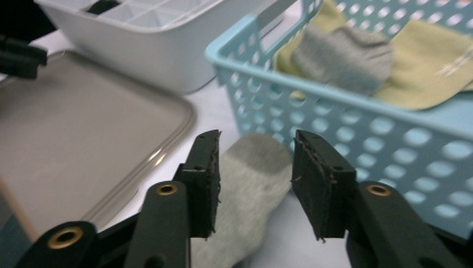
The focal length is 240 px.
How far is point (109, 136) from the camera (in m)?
0.242
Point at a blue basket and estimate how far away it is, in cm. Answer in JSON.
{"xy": [406, 147], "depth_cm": 11.7}
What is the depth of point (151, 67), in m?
0.258
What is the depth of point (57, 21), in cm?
34.4
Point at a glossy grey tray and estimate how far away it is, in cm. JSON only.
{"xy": [93, 126], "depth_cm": 25.7}
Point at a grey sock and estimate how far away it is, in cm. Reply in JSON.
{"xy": [341, 58], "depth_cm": 19.5}
